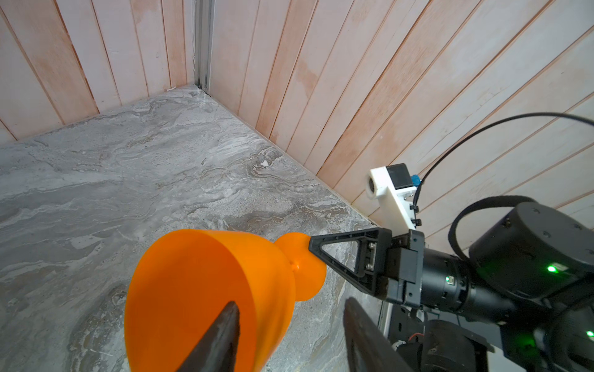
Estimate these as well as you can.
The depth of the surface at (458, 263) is 21cm.
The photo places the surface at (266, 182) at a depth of 50cm.
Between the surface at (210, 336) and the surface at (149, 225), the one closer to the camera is the surface at (210, 336).
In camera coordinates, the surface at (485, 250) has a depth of 19cm.
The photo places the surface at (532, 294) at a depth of 17cm.
